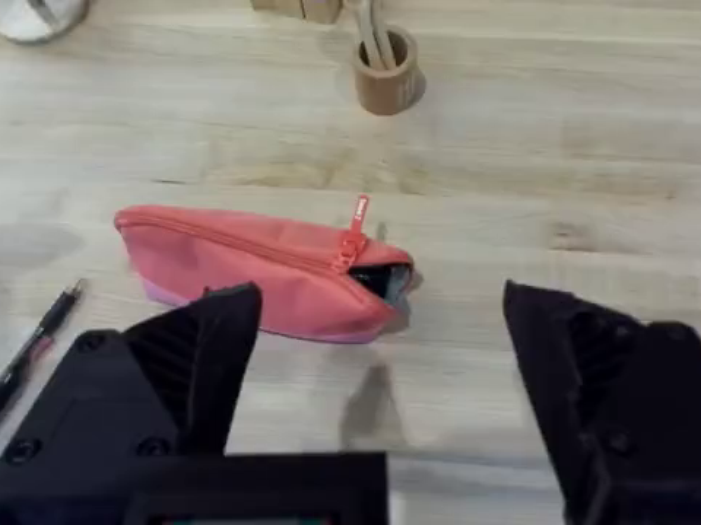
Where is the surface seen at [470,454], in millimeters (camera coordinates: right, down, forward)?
(92, 147, 407)

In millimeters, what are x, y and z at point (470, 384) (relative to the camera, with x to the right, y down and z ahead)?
(96, 97, 424)

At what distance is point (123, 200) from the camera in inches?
19.94

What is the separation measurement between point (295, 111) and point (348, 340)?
0.234m

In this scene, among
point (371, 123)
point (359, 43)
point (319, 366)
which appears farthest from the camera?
point (371, 123)

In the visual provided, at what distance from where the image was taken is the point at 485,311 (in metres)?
0.442

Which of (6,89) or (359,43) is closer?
(359,43)

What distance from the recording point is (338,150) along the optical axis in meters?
0.504

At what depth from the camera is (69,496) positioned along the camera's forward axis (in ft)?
0.330

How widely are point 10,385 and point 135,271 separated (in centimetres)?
13.0

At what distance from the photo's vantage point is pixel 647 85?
0.498 m

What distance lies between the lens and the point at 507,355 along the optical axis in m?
0.429

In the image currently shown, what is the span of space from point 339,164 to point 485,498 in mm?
308

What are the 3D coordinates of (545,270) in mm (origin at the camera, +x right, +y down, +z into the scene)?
(166, 7, 448)

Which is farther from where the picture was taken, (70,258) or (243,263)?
(70,258)

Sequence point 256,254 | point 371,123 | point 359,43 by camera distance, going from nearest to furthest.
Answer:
point 256,254
point 359,43
point 371,123

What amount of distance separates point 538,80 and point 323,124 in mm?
213

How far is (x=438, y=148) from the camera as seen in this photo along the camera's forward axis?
49.6cm

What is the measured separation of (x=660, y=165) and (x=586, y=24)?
170 mm

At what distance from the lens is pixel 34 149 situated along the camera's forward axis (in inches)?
21.02

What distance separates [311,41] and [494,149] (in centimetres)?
22.0

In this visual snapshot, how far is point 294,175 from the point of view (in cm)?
49.9

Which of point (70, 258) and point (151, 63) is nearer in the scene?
point (70, 258)
